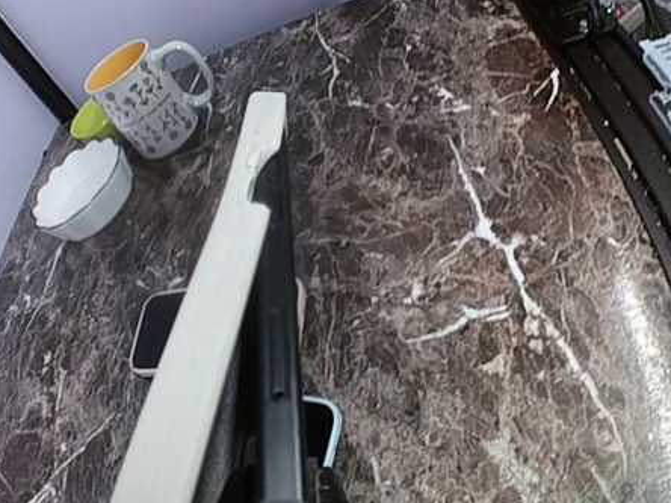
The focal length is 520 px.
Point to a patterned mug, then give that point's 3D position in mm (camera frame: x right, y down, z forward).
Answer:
(145, 97), at (-199, -163, 507)

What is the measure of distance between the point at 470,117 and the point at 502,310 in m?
0.188

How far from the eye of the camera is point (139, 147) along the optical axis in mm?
557

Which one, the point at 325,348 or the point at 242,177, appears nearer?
the point at 242,177

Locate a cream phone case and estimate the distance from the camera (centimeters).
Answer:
(209,349), 8.4 centimeters

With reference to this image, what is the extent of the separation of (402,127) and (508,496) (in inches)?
12.49

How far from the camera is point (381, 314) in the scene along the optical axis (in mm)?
359

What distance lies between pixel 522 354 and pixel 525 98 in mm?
233

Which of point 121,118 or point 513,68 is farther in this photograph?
point 121,118

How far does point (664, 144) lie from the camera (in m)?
0.340

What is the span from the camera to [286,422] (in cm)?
8.3

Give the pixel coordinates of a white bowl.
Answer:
(82, 188)

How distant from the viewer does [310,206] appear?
0.443 meters

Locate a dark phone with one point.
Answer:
(319,428)

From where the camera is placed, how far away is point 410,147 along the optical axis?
0.439 metres

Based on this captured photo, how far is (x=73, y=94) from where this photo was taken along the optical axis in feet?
2.667

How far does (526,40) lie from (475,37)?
56 mm

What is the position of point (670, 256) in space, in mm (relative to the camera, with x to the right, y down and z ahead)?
(223, 7, 298)

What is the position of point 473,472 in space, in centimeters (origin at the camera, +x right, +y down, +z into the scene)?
(8.2, 12.7, 27.6)

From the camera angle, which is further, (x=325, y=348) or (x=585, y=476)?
(x=325, y=348)

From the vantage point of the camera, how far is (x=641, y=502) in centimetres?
22.9
